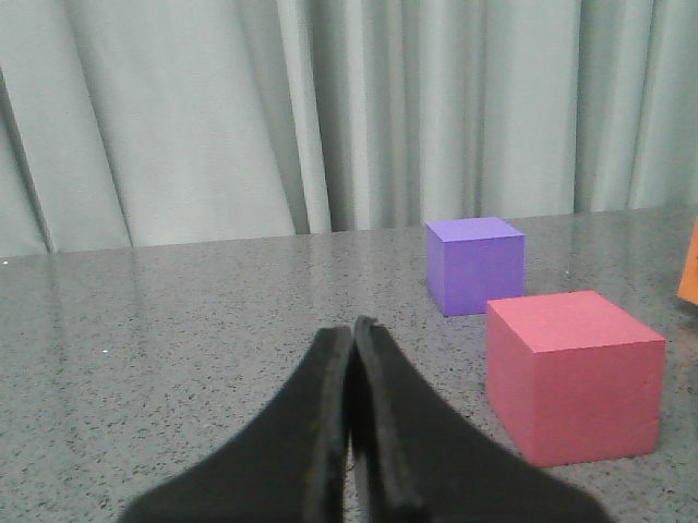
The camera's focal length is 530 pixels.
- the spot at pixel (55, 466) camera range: 269 millimetres.
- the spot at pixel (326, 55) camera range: 638 millimetres.
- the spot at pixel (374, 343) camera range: 107 millimetres.
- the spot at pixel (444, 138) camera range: 648 millimetres.
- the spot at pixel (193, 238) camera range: 660 millimetres.
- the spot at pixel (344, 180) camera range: 678 millimetres.
